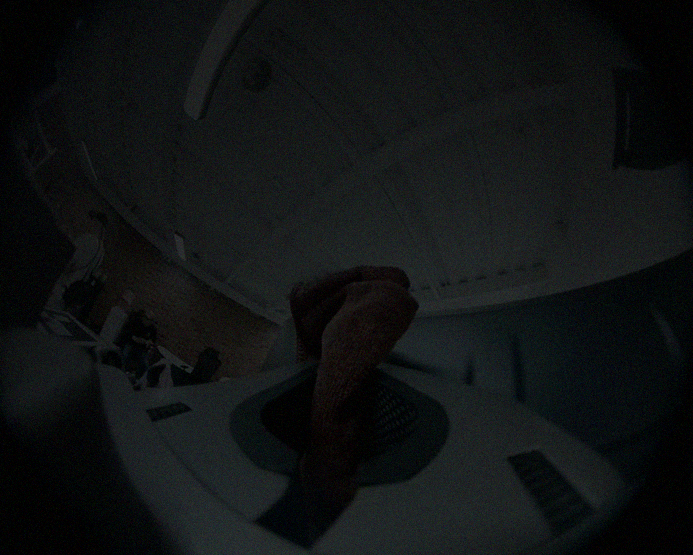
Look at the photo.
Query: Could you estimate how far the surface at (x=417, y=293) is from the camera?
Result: 218 cm
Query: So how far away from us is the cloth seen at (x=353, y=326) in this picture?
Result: 9 cm
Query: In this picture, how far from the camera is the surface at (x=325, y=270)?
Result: 234 cm
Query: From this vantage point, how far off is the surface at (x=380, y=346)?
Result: 8 cm
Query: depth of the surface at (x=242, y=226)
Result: 193 cm
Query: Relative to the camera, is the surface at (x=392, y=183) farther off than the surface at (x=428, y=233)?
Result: no
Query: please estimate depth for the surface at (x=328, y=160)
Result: 110 cm
